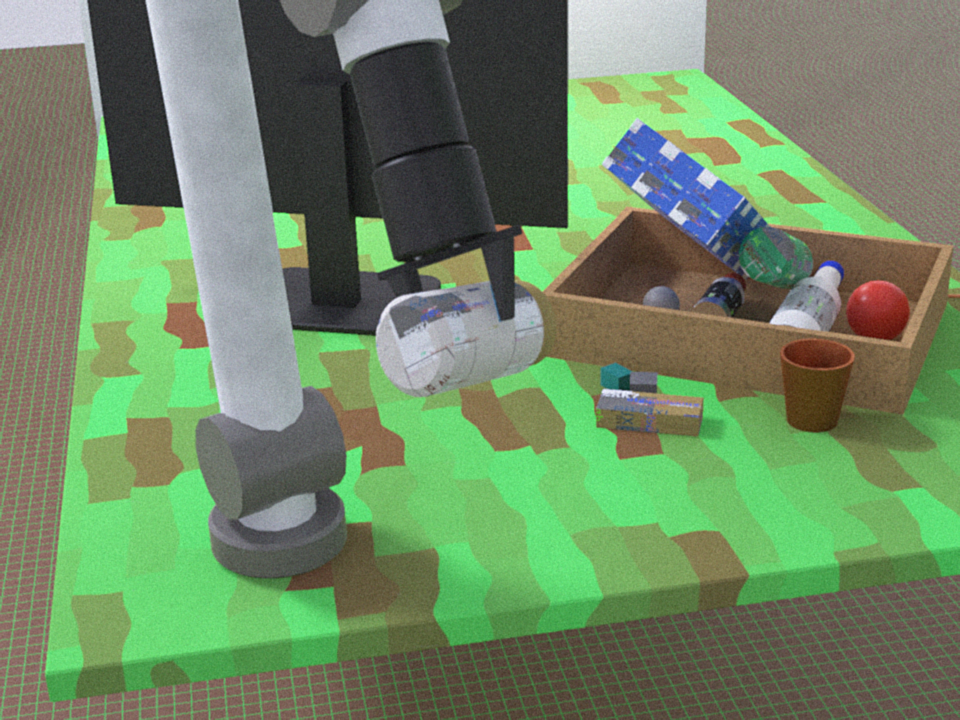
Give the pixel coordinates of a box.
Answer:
(650, 412)

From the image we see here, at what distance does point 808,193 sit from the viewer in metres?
2.161

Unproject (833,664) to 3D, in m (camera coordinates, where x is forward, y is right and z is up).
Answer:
(2.230, 0.520, -0.448)

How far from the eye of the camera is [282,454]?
1279 mm

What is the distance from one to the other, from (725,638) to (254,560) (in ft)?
3.835

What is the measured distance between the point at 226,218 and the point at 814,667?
52.88 inches

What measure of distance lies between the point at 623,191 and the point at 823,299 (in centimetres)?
56.7

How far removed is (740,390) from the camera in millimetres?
1611

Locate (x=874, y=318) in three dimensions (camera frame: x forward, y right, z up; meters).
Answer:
(1.665, 0.433, 0.046)

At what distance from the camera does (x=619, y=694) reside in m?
2.180

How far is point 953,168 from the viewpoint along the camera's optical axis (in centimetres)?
422.6

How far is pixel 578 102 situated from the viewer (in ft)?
8.560

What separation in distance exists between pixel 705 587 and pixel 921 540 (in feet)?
0.677

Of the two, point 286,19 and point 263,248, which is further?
point 286,19

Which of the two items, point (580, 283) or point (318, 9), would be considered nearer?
point (318, 9)

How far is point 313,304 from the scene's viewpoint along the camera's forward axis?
5.979 ft

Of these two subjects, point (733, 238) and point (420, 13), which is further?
point (733, 238)

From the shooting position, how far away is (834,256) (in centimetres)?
181.8
